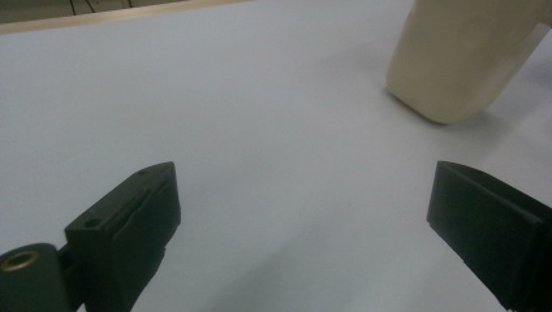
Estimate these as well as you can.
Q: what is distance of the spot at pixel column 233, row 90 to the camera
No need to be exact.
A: approximately 26 centimetres
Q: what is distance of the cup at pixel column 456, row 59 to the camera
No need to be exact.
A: approximately 20 centimetres
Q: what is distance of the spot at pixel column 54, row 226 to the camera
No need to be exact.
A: approximately 16 centimetres
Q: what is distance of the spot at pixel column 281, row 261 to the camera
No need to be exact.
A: approximately 15 centimetres
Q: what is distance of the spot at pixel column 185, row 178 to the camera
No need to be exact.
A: approximately 19 centimetres
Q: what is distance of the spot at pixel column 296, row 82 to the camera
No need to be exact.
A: approximately 28 centimetres
